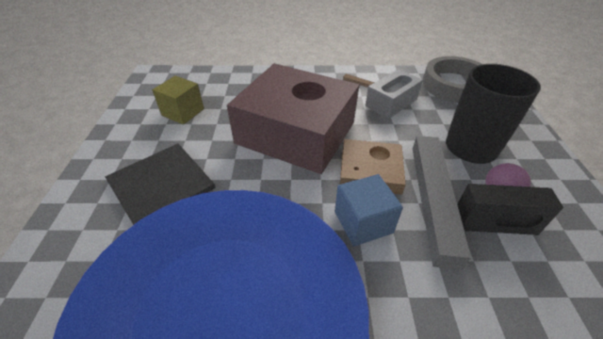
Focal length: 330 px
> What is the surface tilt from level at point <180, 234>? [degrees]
18 degrees
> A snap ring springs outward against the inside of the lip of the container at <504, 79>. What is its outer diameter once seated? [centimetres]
6 cm
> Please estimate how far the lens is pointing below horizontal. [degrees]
45 degrees
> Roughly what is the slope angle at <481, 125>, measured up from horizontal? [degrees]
89 degrees
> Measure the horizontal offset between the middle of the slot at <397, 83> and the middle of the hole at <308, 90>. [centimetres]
14 cm
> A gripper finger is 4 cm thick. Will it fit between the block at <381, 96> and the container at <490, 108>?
yes
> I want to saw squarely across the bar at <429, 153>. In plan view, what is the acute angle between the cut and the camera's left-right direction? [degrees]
7 degrees
